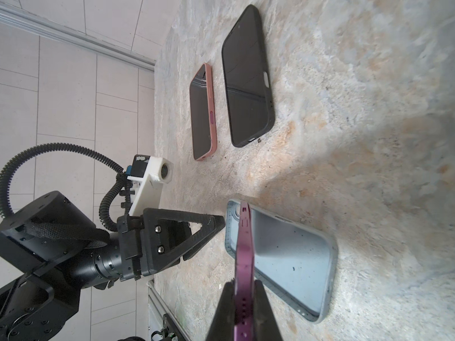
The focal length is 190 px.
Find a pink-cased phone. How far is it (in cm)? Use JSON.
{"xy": [203, 118], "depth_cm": 32.9}
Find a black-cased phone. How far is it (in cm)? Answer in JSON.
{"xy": [247, 82], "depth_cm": 23.6}
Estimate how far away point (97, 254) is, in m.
0.218
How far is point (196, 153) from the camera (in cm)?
35.2
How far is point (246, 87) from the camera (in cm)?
23.8
